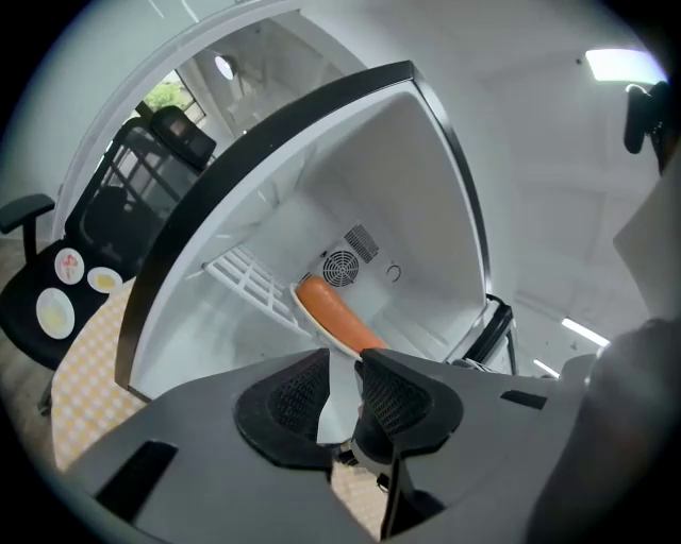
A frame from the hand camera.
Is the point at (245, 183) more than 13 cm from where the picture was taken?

no

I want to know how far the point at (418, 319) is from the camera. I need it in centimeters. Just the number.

33.5

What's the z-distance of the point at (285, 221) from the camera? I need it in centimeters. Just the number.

27.8

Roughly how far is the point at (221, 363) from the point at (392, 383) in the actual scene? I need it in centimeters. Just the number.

27.2

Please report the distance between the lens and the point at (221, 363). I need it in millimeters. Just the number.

201

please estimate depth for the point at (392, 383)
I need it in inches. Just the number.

3.0

